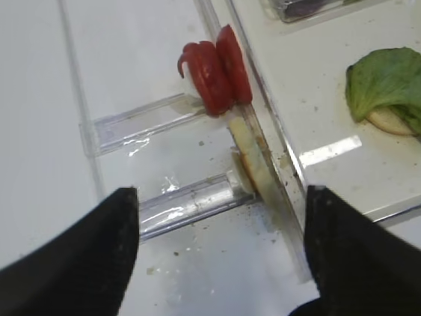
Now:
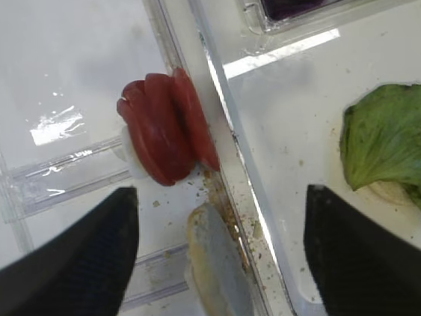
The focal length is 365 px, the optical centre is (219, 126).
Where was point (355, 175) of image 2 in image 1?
[358, 109]
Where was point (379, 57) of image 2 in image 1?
[369, 35]
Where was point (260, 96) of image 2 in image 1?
[281, 64]
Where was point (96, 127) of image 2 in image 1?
[159, 89]
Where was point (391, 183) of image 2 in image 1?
[387, 112]
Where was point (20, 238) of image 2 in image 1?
[94, 172]
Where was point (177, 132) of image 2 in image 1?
[221, 68]
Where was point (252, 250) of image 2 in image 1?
[280, 178]
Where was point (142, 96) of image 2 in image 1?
[197, 45]
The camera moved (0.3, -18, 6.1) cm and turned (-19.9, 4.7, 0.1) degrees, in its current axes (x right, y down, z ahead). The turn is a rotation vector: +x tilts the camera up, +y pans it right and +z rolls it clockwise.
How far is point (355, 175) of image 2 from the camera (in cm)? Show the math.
Match in image 1: (358, 109)
Lens distortion: small
Without the rotation = (358, 109) rotated by (19.9, -4.7, -0.1) degrees = (334, -23)
Shift in y = -23 - 175 = -198 px
Pixels from centre = -23 - 126 = -149 px
Depth = (focal length × move down - pixels from centre × move ahead) / shift = (365 × (-18) - (-149) × 6.1) / (-198) = (-6570 - (-908.9)) / (-198) = -5661.1 / (-198) = 28.6 cm
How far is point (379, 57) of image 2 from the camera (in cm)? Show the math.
Match in image 1: (369, 35)
Lens distortion: small
Without the rotation = (369, 35) rotated by (19.9, -4.7, -0.1) degrees = (356, -114)
Shift in y = -114 - 57 = -171 px
Pixels from centre = -114 - 126 = -240 px
Depth = (focal length × move down - pixels from centre × move ahead) / shift = (365 × (-18) - (-240) × 6.1) / (-171) = (-6570 - (-1464)) / (-171) = -5106 / (-171) = 29.9 cm
